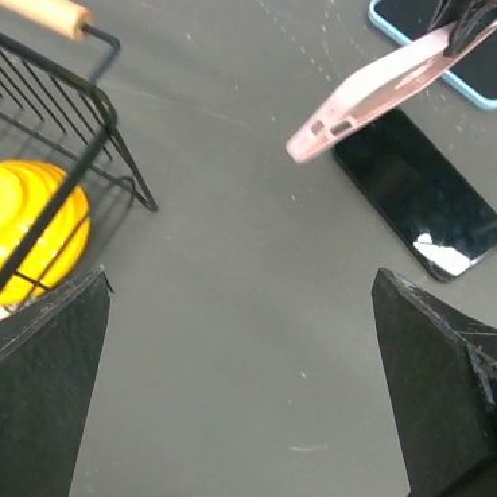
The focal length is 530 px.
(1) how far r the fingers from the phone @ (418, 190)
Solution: 31.2 centimetres
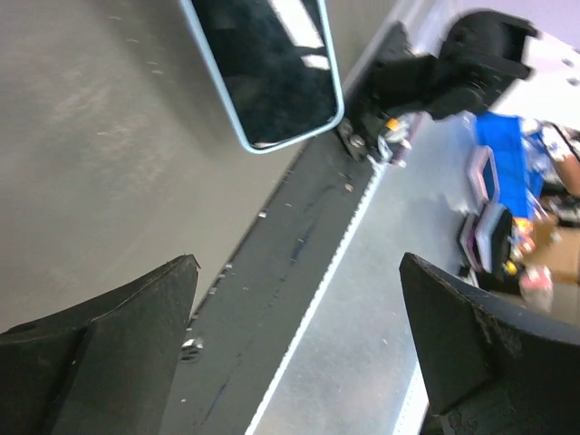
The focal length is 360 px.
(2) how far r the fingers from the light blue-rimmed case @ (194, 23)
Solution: 14.8 centimetres
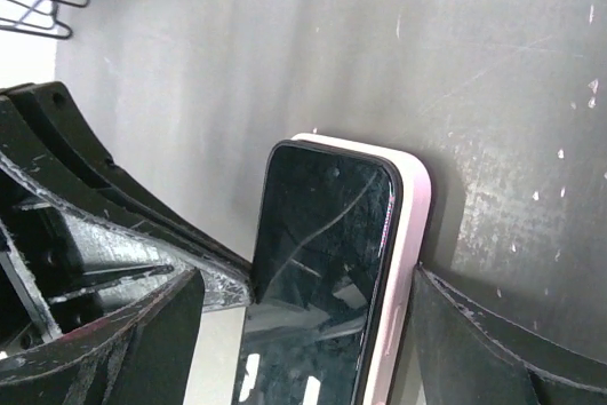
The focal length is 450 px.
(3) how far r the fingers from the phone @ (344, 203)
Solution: 2.9 centimetres
